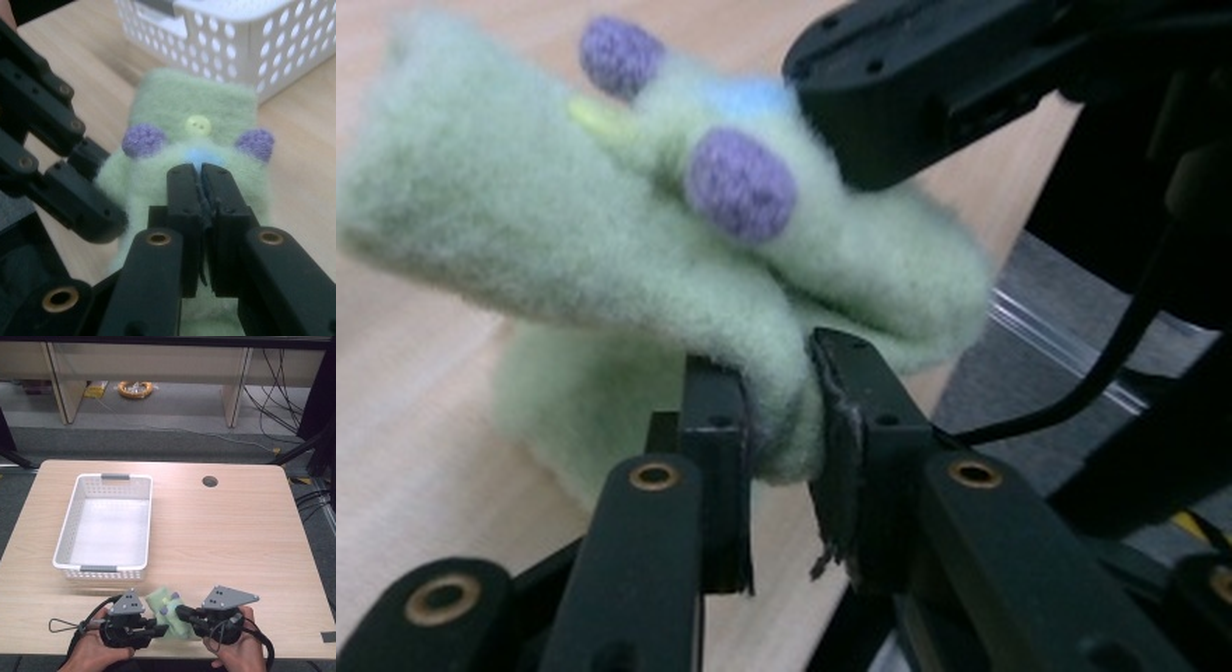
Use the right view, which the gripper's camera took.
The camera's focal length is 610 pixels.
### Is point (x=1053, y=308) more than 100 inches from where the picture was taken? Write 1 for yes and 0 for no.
0

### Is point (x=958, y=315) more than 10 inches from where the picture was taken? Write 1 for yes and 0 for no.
0

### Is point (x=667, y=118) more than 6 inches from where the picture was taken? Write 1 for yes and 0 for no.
0

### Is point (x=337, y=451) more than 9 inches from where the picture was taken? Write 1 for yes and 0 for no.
0

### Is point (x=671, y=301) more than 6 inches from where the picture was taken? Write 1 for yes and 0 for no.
0

